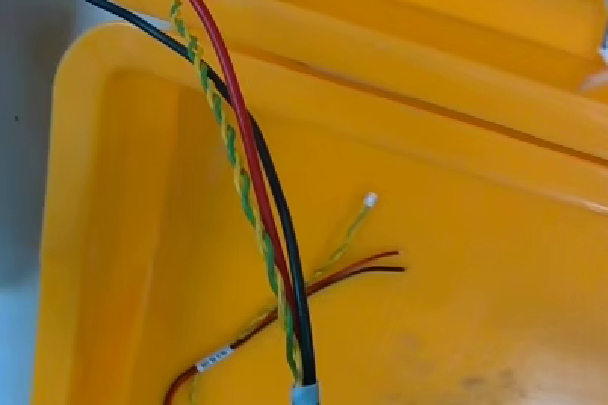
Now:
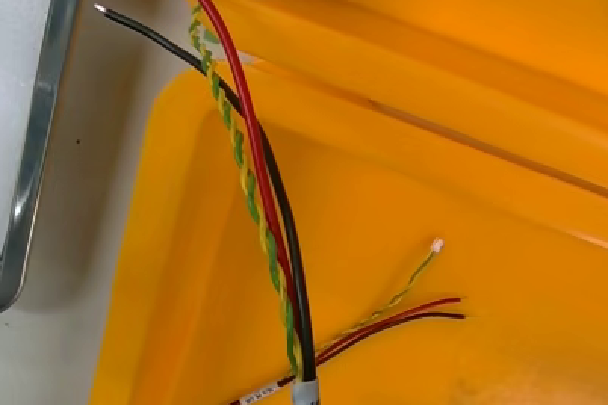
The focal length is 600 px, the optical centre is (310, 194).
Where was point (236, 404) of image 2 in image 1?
[193, 368]
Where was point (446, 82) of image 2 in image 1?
[333, 26]
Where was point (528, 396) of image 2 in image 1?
[474, 345]
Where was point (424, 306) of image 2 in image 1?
[364, 260]
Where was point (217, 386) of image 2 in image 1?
[173, 352]
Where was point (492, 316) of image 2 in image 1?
[431, 267]
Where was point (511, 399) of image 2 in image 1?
[458, 349]
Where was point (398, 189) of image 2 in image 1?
[328, 145]
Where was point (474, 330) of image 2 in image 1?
[415, 282]
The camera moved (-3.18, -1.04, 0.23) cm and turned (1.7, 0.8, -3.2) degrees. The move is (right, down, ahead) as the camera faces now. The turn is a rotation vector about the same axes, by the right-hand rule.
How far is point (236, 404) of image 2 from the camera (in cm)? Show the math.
In image 1: (193, 368)
Lens distortion: small
Corrected for the turn = (193, 368) rotated by (-1.7, -0.8, 3.2) degrees = (173, 381)
Parallax in x = 173 - 236 = -63 px
Pixels from centre = 173 - 310 = -137 px
Depth = (focal length * move right - pixels from centre * move ahead) / parallax = (600 * (-3.18) - (-137) * 0.23) / (-63) = (-1908 - (-31.51)) / (-63) = -1876.49 / (-63) = 29.8 cm
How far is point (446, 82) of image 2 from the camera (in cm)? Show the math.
In image 1: (333, 26)
Lens distortion: small
Corrected for the turn = (333, 26) rotated by (-1.7, -0.8, 3.2) degrees = (333, 46)
Parallax in x = 333 - 446 = -113 px
Pixels from centre = 333 - 310 = 23 px
Depth = (focal length * move right - pixels from centre * move ahead) / parallax = (600 * (-3.18) - 23 * 0.23) / (-113) = (-1908 - 5.29) / (-113) = -1913.29 / (-113) = 16.9 cm
